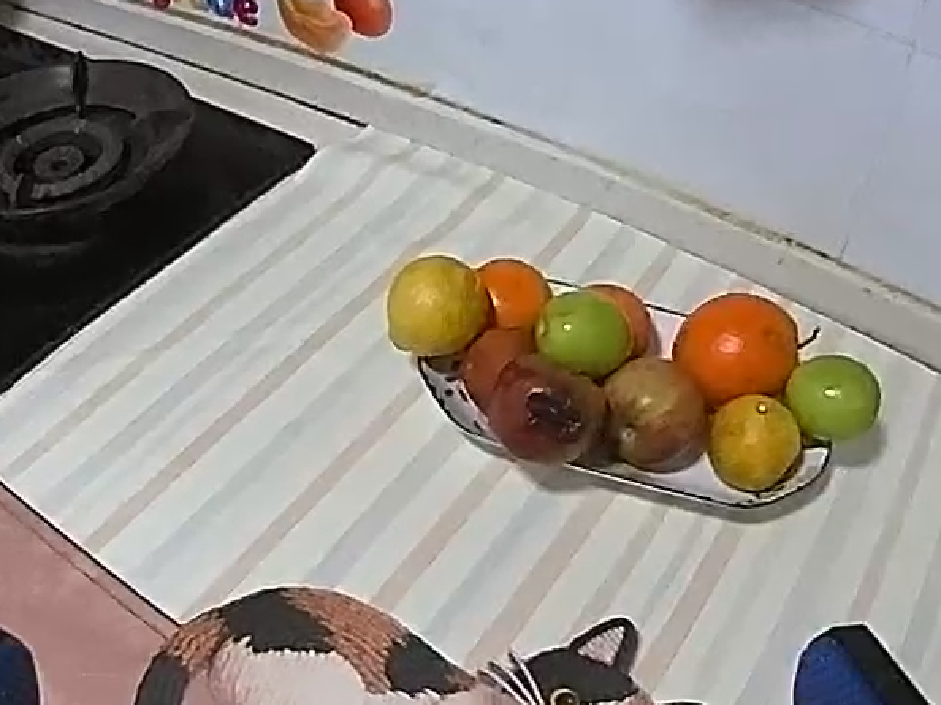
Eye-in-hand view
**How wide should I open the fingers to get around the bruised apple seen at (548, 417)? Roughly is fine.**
Approximately 7 centimeters.

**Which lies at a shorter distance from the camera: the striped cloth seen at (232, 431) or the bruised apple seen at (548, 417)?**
The bruised apple.

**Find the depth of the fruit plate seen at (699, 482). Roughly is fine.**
Approximately 58 centimeters.

